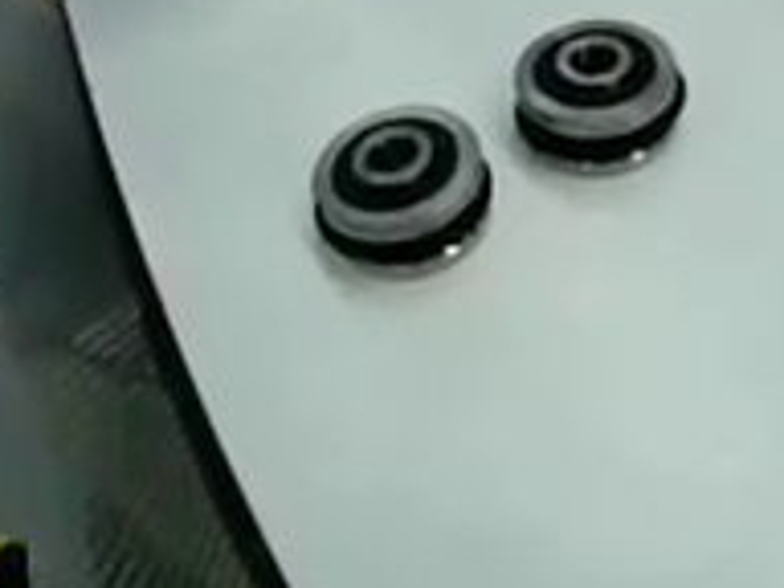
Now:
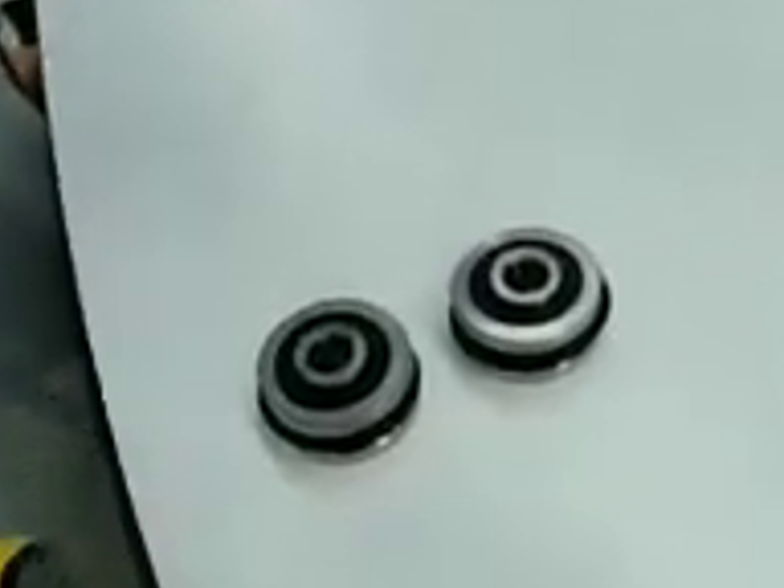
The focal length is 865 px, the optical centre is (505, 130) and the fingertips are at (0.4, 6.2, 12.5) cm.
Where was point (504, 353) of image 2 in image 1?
[575, 140]
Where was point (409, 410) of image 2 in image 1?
[479, 215]
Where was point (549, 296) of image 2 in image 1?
[620, 77]
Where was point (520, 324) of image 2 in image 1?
[591, 106]
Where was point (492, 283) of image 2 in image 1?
[557, 69]
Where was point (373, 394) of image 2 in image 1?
[439, 193]
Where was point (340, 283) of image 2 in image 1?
[396, 97]
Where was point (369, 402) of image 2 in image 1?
[435, 202]
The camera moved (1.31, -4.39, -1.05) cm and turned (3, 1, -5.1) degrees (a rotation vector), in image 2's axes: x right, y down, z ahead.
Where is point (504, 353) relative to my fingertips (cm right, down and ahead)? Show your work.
In image 1: (575, 140)
Lens distortion: small
Without the rotation = (575, 140) rotated by (-3, -1, 5.1) degrees = (557, 191)
Shift in y = 191 - 353 = -162 px
Pixels from centre = 191 - 130 = 61 px
Depth = (focal length * move down - pixels from centre * move ahead) / shift = (865 * (-4.39) - 61 * (-1.05)) / (-162) = (-3797.35 - (-64.05)) / (-162) = -3733.3 / (-162) = 23.0 cm
Right of the camera = (x - centre x) * depth / focal length = (504 - 505) * 23.0 / 865 = 0.0 cm
Down from the camera = (y - centre y) * depth / focal length = (353 - 130) * 23.0 / 865 = 5.9 cm
From the fingertips = (right, down, depth) - fingertips = (0.0, 5.9, 23.0) - (0.4, 6.2, 12.5) = (-0.4, -0.3, 10.5) cm
Would closing now pinch that exact spot? no
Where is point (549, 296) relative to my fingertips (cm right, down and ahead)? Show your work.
In image 1: (620, 77)
Lens distortion: small
Without the rotation = (620, 77) rotated by (-3, -1, 5.1) degrees = (607, 132)
Shift in y = 132 - 296 = -164 px
Pixels from centre = 132 - 130 = 2 px
Depth = (focal length * move down - pixels from centre * move ahead) / shift = (865 * (-4.39) - 2 * (-1.05)) / (-164) = (-3797.35 - (-2.1)) / (-164) = -3795.25 / (-164) = 23.1 cm
Right of the camera = (x - centre x) * depth / focal length = (549 - 505) * 23.1 / 865 = 1.2 cm
Down from the camera = (y - centre y) * depth / focal length = (296 - 130) * 23.1 / 865 = 4.4 cm
From the fingertips = (right, down, depth) - fingertips = (1.2, 4.4, 23.1) - (0.4, 6.2, 12.5) = (0.8, -1.8, 10.6) cm
Would closing now pinch that exact spot? no
